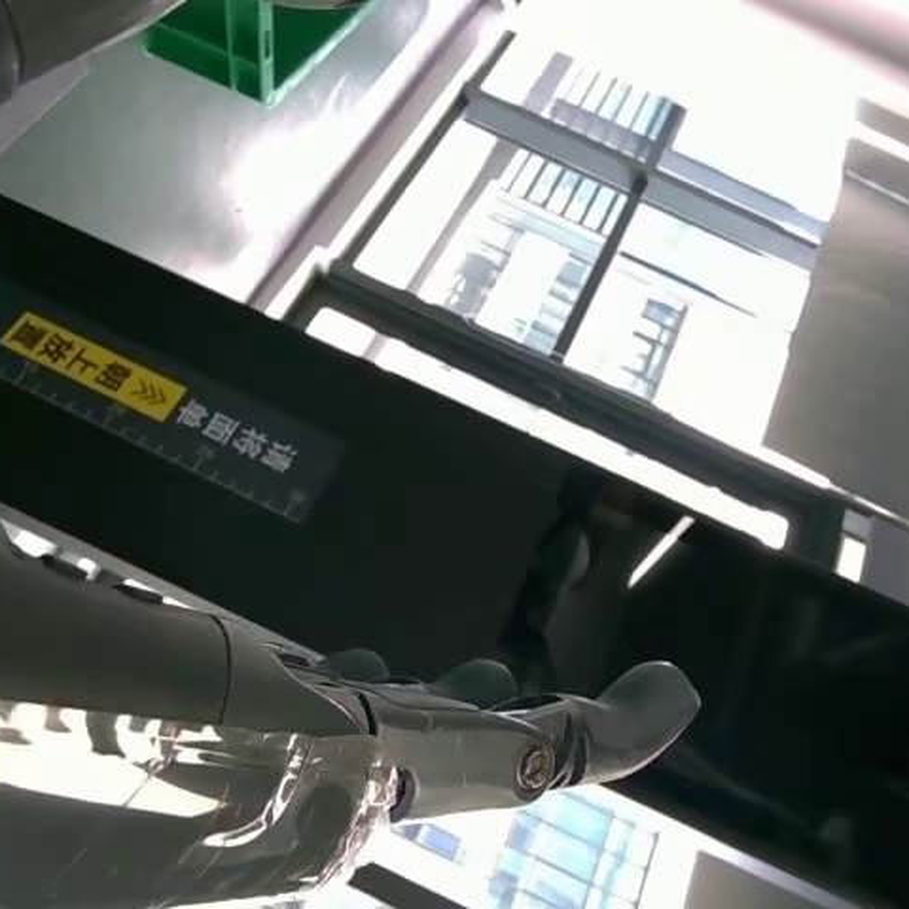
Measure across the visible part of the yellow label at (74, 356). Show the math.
Physical span ≈ 8.6 cm
Edge pixels: (13, 327), (175, 405)
Span in the image = √((175 - 13)² + (405 - 327)²) = 180 px
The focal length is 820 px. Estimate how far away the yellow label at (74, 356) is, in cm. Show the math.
Depth = focal length × physical span / span in the image = 820 × 8.6 / 180 = 39.2 cm
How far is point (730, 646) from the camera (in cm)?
38.2
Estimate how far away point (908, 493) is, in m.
3.12
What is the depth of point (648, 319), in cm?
328.4
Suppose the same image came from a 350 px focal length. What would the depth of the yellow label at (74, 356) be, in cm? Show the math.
Depth = focal length × physical span / span in the image = 350 × 8.6 / 180 = 16.7 cm
